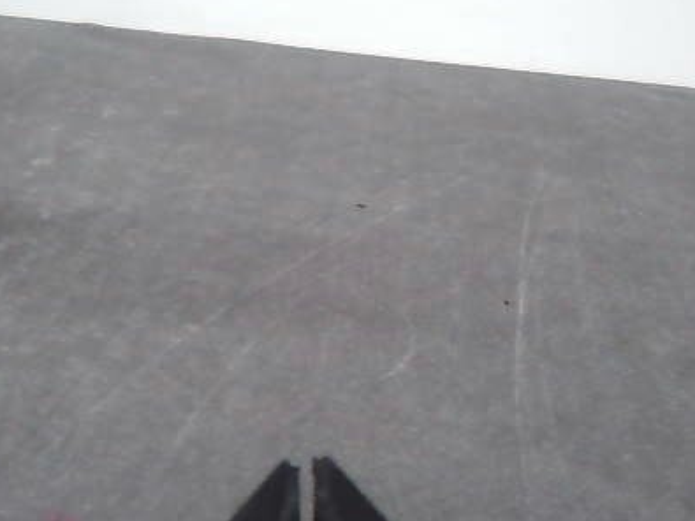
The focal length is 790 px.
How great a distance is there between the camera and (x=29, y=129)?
1.610 ft

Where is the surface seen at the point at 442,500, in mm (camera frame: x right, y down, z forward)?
(32, 82, 271)

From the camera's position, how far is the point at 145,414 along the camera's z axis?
0.944 ft

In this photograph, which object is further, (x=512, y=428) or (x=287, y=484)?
(x=512, y=428)

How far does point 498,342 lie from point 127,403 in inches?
6.42

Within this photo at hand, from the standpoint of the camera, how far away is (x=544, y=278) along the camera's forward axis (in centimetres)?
40.6

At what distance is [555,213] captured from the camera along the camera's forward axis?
473 mm

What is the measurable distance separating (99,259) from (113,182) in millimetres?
82

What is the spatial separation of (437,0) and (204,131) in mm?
267

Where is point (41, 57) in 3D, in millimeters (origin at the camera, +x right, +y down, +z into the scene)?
(-234, -155, 606)

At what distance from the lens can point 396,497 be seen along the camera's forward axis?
0.269 metres

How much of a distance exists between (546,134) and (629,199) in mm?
100

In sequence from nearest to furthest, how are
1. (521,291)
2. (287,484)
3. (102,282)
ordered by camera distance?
(287,484)
(102,282)
(521,291)

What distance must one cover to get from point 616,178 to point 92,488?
0.394m

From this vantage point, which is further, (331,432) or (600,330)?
(600,330)

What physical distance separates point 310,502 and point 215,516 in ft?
0.126

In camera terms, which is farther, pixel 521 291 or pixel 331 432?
pixel 521 291

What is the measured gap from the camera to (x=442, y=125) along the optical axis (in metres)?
0.576

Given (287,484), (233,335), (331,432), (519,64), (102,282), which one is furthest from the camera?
(519,64)

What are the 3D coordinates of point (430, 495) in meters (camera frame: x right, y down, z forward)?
(0.028, 0.081, 0.272)

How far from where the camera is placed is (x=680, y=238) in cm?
46.3

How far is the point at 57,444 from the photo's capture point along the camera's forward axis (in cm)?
27.0

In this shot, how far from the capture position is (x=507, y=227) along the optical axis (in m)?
0.450
